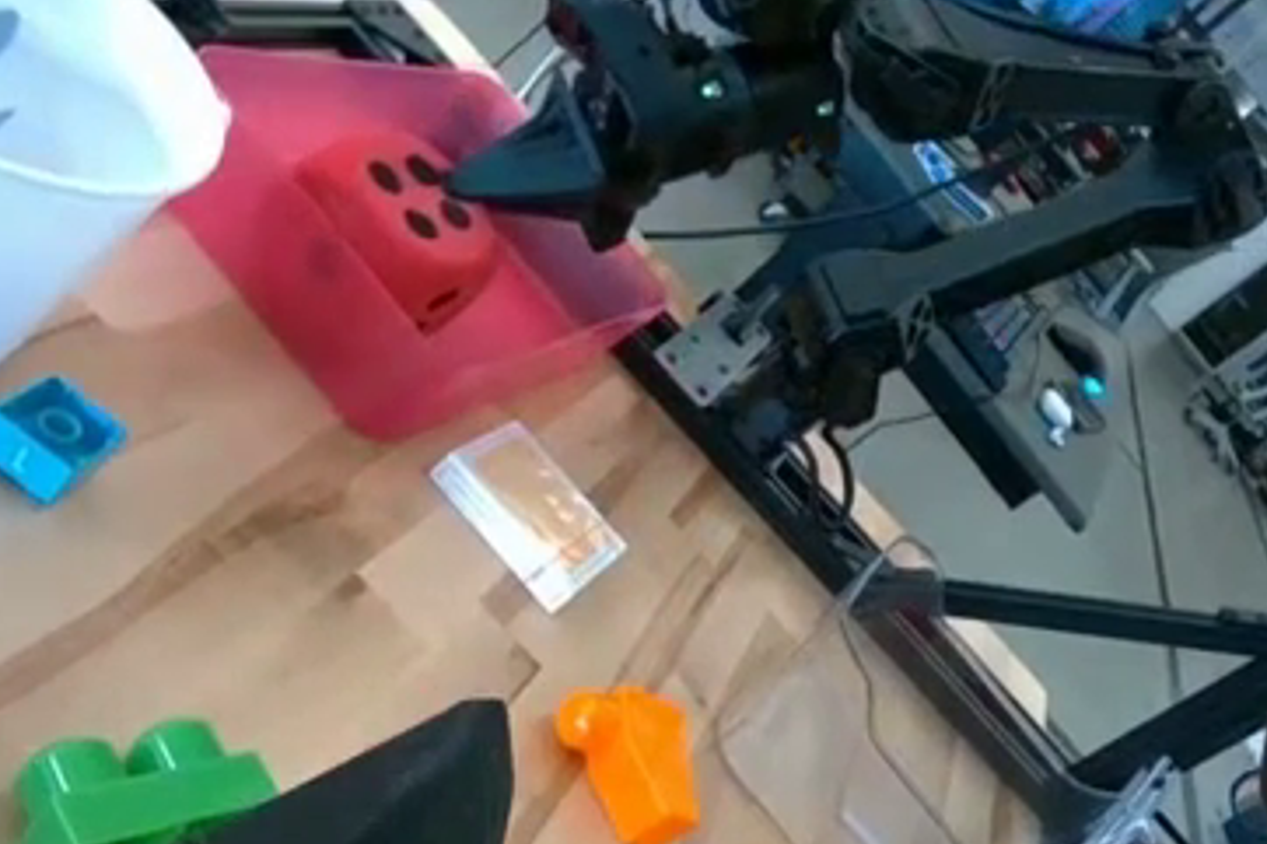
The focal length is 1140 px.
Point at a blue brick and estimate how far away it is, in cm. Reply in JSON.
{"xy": [50, 432], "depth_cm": 38.2}
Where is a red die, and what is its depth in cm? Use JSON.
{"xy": [421, 236], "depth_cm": 51.3}
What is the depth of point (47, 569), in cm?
37.8
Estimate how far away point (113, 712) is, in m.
0.367
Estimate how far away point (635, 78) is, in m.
0.521
